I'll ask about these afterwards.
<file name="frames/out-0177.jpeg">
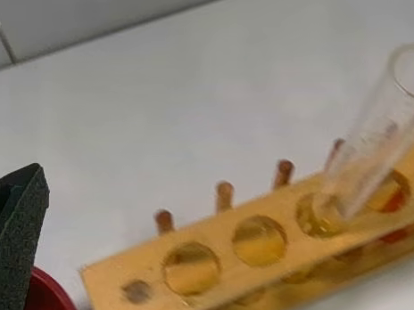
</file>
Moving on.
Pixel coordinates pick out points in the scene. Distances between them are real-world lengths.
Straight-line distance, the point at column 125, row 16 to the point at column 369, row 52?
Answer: 16.6cm
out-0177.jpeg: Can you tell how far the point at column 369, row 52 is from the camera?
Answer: 39.2cm
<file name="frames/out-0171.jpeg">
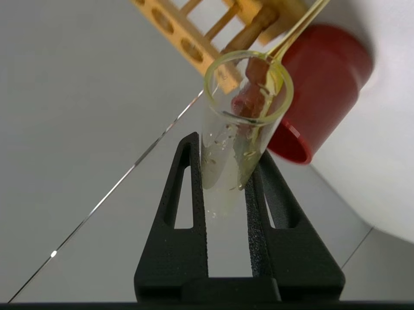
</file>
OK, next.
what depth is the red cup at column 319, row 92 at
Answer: 21.0cm
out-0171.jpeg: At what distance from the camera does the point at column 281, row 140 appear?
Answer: 26.9cm
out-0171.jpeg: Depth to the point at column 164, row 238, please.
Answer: 7.9cm
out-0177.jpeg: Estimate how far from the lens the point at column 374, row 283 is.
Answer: 31.3cm
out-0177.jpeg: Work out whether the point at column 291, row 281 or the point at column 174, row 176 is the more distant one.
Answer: the point at column 174, row 176
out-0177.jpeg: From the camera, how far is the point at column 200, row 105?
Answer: 37.1cm
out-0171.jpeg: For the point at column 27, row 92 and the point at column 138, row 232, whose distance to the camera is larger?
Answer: the point at column 138, row 232
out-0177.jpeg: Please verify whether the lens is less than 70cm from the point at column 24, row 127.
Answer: yes
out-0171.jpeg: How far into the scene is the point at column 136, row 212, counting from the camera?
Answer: 43.0cm
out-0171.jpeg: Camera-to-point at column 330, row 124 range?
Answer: 22.0cm
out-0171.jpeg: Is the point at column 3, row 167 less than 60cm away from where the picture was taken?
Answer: yes
